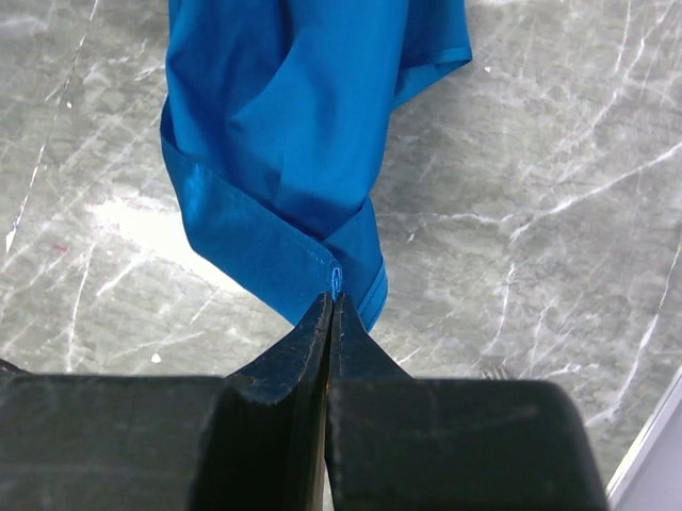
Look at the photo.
point 552,330 distance from lens (centimetres) ... 37
camera range to point 117,198 (centimetres) ... 38
point 130,257 depth (centimetres) ... 39
depth reading for point 54,151 (centimetres) ... 38
